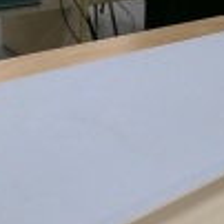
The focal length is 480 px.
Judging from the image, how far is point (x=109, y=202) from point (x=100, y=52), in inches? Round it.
13 inches

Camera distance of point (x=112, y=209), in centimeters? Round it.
29 centimeters

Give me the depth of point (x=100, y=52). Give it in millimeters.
598 millimeters

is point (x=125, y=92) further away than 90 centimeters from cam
no

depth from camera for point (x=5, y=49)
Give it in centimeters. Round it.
215 centimeters

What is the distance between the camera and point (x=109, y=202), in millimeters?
301 millimeters

